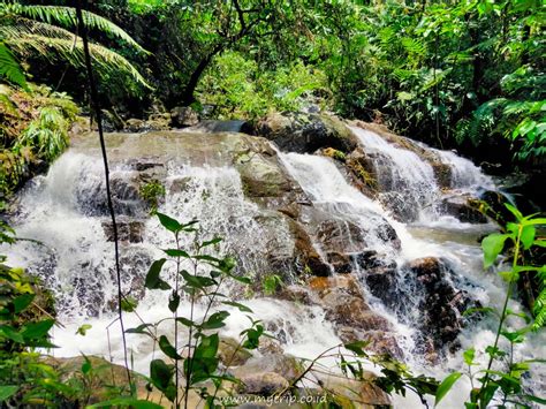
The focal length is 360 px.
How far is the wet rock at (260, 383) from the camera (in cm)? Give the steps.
Endpoints: (239, 384), (289, 384)
Physical span ≈ 30.6 cm
Span in pixels = 289 − 239 = 50 px
Distance = focal length × physical span / span in pixels = 360 × 30.6 / 50 = 220.3 cm
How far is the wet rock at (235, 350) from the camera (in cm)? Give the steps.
Endpoints: (218, 355), (251, 355)
Physical span ≈ 28.9 cm
Span in pixels = 251 − 218 = 33 px
Distance = focal length × physical span / span in pixels = 360 × 28.9 / 33 = 315.3 cm
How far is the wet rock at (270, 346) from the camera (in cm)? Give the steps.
Endpoints: (258, 349), (283, 349)
Physical span ≈ 25.0 cm
Span in pixels = 283 − 258 = 25 px
Distance = focal length × physical span / span in pixels = 360 × 25.0 / 25 = 360.0 cm
